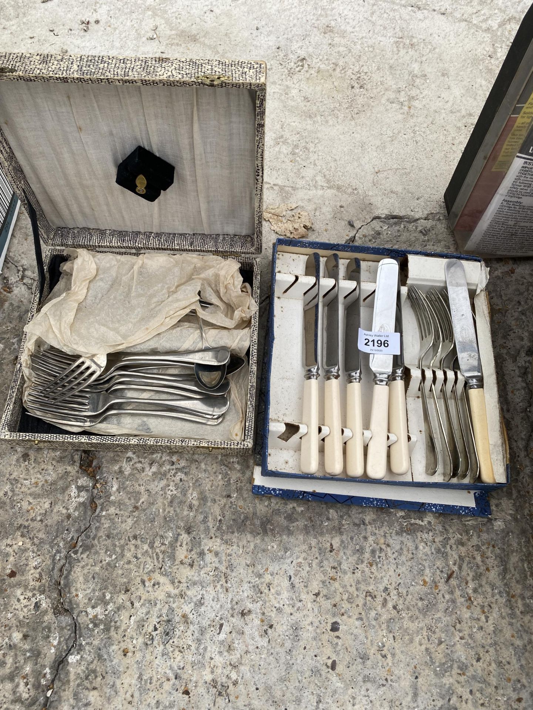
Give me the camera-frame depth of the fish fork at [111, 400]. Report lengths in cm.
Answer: 59.3 cm
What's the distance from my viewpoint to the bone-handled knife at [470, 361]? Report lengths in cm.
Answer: 60.2 cm
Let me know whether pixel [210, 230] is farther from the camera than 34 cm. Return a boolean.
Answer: true
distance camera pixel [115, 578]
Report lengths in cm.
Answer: 56.9 cm
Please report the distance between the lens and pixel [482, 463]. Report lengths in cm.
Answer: 57.2 cm
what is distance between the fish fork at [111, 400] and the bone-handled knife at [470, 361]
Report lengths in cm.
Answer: 32.7 cm
